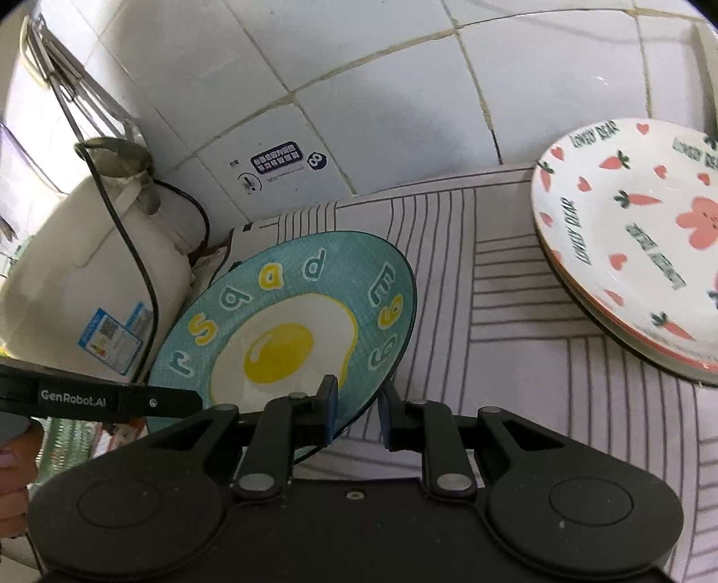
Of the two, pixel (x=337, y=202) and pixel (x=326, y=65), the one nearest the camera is pixel (x=326, y=65).
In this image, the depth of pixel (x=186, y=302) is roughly 38.4 centimeters.
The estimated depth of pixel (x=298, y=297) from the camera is 22.2 centimeters.
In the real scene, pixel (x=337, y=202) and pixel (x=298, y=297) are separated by 15.5 centimeters, point to point.
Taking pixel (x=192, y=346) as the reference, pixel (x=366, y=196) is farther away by 9.3 centimeters.
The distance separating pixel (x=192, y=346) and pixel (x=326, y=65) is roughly 25.3 centimeters.
